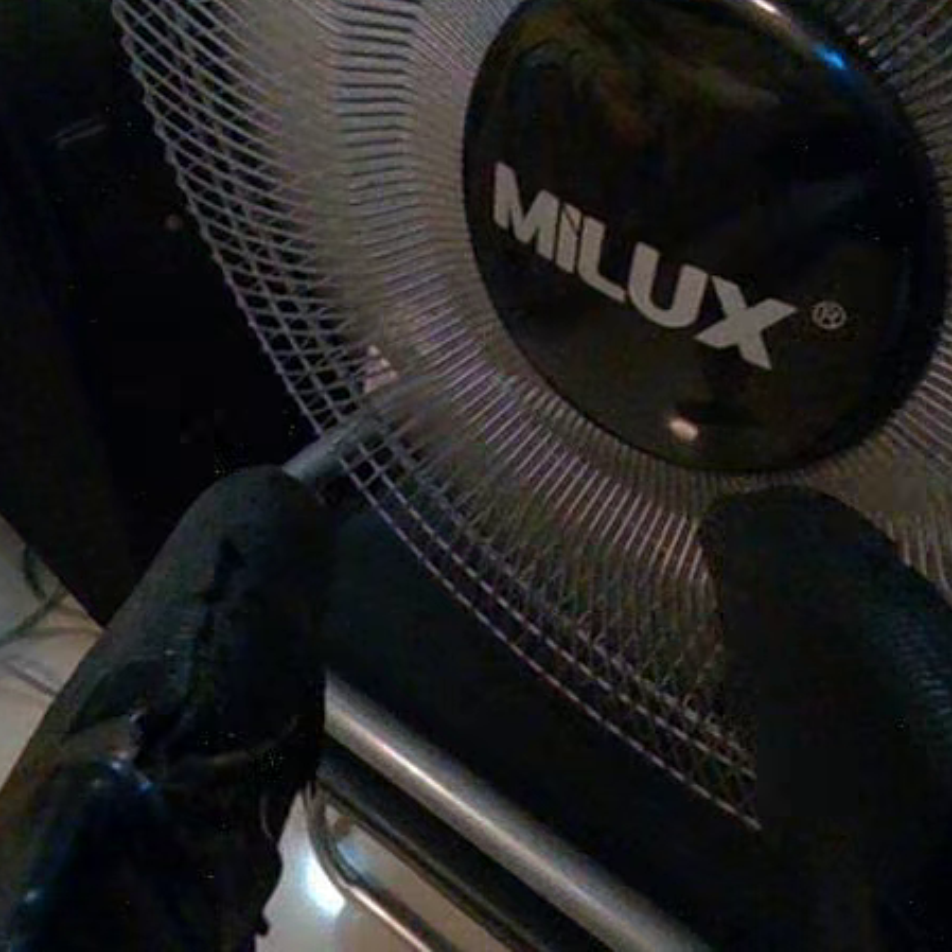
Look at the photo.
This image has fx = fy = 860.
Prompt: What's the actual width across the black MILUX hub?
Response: About 9.1 cm.

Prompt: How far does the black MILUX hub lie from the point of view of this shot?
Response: The camera is 13.7 cm from the black MILUX hub.

